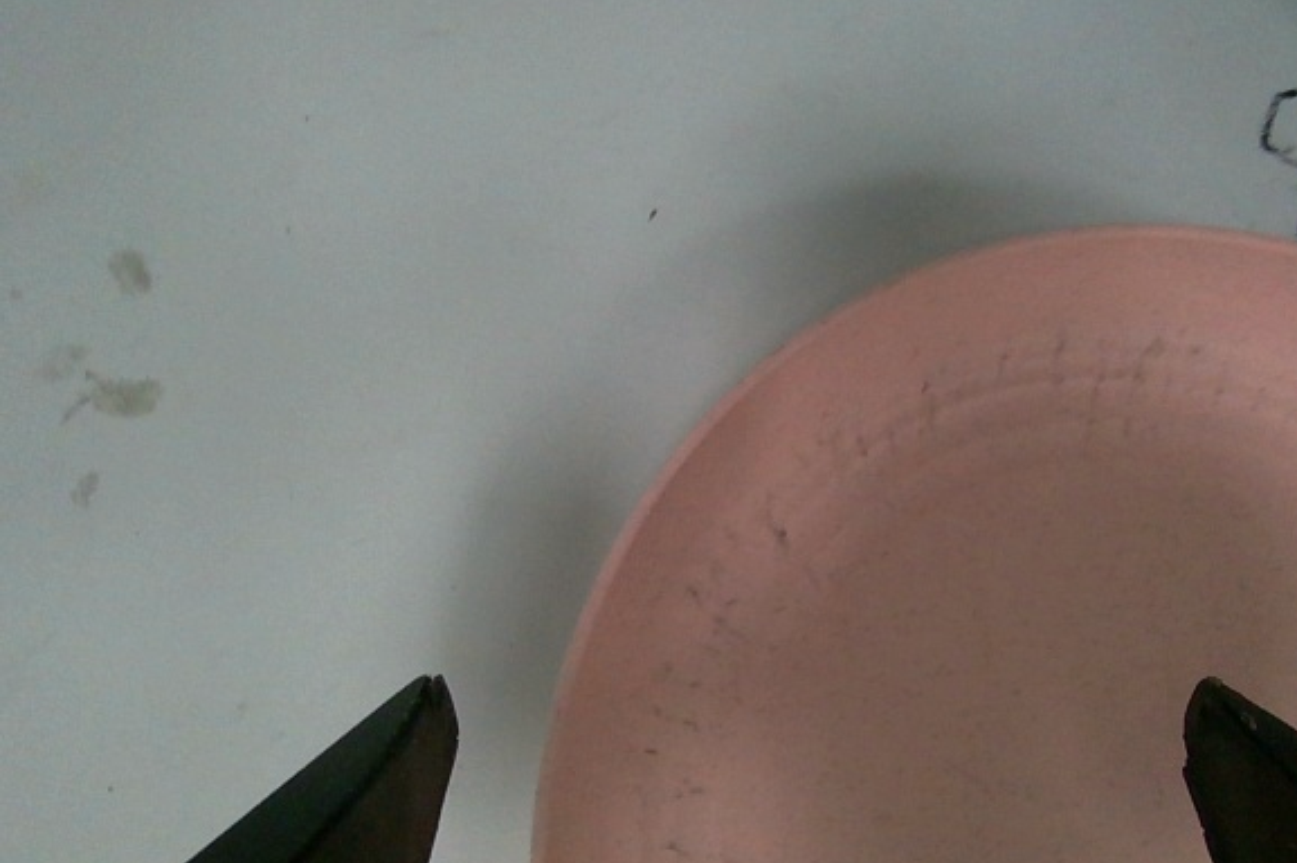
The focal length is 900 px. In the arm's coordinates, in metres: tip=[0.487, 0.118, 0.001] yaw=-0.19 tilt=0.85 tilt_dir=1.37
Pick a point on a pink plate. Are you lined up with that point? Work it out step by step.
Pink plate: pixel (911, 612)
Where the gripper would land if lowered straight down: (753, 730)
Offset right in the image ≈ 0.032 m
Offset up in the image ≈ 0.023 m
Image right, in the arm's axes = (cos(yaw), sin(yaw)) = (cos(-0.19), sin(-0.19)) = (0.982, -0.189)
Image up, in the arm's axes = (-sin(yaw), cos(yaw)) = (0.189, 0.982)
Move = offset right × image right + offset up × image up = 0.032 × (0.982, -0.189) + 0.023 × (0.189, 0.982) = (0.036, 0.017) m
Goal = tip + move = (0.487, 0.118) + (0.036, 0.017) = (0.523, 0.135) m
Distance to move = √(0.036² + 0.017²) = 0.040 m
Lined up (within 0.02 m)? 0.040 ≥ 0.02, so no
